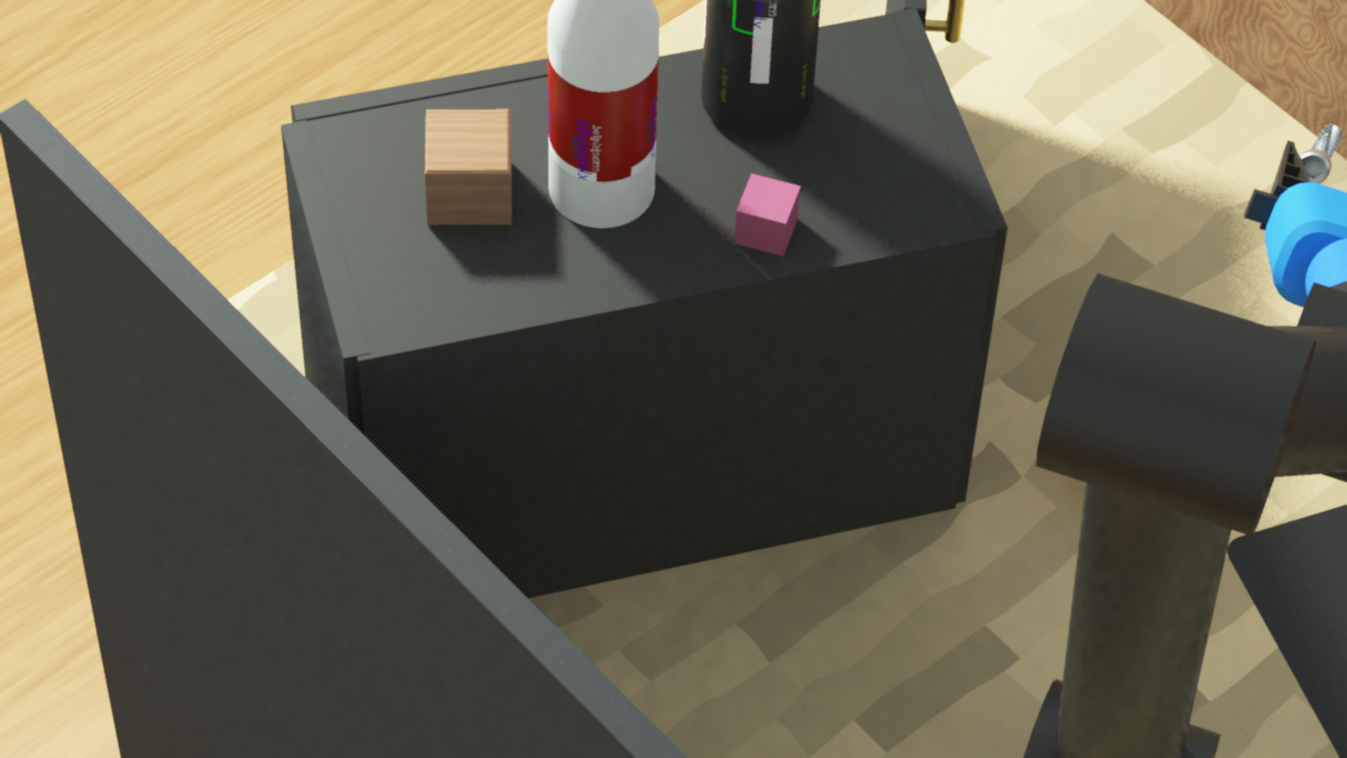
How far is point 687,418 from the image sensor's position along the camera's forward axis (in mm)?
2078

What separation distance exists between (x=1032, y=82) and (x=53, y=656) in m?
0.98

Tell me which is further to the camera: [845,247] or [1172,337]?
[845,247]

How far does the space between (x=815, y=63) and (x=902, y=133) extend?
6.9cm

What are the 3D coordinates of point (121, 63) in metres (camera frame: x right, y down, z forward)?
(-0.508, -0.291, 3.297)

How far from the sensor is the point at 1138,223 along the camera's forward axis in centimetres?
237.4

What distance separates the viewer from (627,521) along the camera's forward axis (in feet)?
7.04

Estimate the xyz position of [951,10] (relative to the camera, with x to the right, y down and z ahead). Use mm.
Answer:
(181, -240, 2333)

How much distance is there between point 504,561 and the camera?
2.14 m

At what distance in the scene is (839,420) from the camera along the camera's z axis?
2121 mm

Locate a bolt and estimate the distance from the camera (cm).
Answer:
[1321,154], 193.8 cm

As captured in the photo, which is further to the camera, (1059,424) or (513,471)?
(513,471)

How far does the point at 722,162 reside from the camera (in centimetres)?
204.4

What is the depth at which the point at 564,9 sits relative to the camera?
1899 mm

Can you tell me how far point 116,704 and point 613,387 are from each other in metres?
0.67

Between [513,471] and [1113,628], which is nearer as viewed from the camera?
[1113,628]

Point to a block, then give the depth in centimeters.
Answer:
(767, 214), 198.4 centimeters

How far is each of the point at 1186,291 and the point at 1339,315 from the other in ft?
2.27

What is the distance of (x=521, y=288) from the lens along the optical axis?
6.514ft
